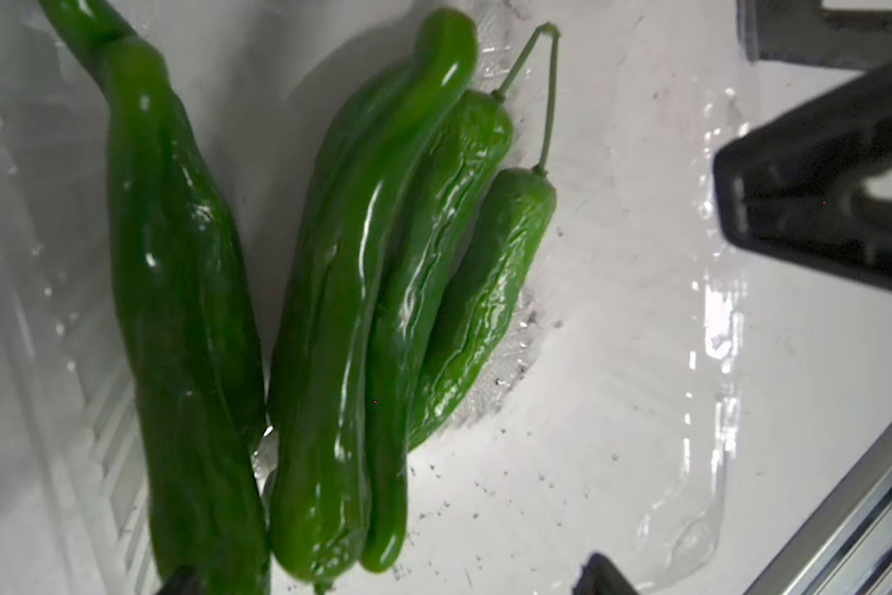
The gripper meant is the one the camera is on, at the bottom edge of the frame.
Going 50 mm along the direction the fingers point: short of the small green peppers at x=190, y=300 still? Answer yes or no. no
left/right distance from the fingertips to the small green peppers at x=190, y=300 Roughly 3.5 cm to the left for the small green peppers at x=190, y=300.
